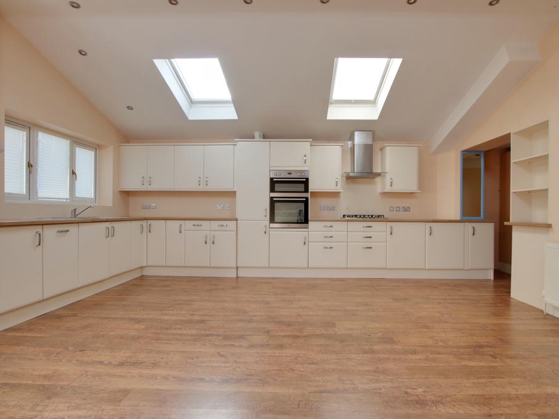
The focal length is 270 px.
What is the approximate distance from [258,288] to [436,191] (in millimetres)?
3542

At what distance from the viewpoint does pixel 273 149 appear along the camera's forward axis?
4316 millimetres

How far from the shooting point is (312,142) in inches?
186

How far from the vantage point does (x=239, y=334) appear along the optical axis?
7.36ft

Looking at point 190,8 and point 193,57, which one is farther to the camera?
point 193,57

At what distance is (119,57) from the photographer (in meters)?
3.43

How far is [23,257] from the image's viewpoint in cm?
246

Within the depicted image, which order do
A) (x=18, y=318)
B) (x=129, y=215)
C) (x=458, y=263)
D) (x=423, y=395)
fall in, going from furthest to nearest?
(x=129, y=215) > (x=458, y=263) > (x=18, y=318) > (x=423, y=395)

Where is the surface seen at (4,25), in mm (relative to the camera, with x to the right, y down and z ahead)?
(-2888, -1943, 2980)

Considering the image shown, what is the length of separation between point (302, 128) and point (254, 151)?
0.91m

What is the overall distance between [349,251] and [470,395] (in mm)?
2733

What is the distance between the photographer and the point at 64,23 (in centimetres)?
306

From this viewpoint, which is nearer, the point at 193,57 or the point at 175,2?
the point at 175,2

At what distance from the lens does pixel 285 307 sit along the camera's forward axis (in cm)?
287

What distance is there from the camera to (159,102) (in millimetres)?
4139

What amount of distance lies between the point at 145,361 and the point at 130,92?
12.0 feet

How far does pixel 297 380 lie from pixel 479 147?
434 cm

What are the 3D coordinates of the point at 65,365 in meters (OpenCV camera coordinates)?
(-1.37, 1.01, 1.81)

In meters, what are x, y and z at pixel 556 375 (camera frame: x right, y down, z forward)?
(1.73, 1.03, 1.61)

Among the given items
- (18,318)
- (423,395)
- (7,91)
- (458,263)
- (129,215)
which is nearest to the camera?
(423,395)

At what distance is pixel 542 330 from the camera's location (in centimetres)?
226

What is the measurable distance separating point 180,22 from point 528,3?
3.53 metres

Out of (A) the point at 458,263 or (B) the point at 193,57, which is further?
(A) the point at 458,263
